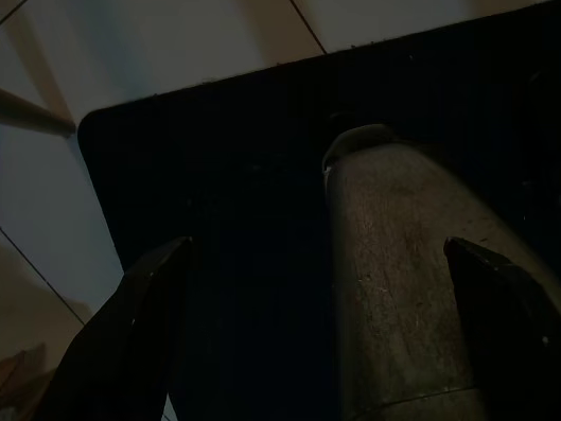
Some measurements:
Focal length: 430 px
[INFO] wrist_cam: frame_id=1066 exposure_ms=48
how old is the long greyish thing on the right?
Can't tell its age from a photo.
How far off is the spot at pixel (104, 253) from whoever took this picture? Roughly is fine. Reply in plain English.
Approximately 62 cm.
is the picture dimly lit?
Yes, it's quite dark.
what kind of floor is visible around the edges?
It looks like a pale tiled floor with dark joint lines.
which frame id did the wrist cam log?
Frame 1066.
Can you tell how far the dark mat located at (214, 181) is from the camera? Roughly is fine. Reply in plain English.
I'd estimate 57 cm.
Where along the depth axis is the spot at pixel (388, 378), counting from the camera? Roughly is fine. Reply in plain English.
Looks like 10 cm.
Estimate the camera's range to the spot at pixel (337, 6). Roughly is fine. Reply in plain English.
It's 51 cm away.
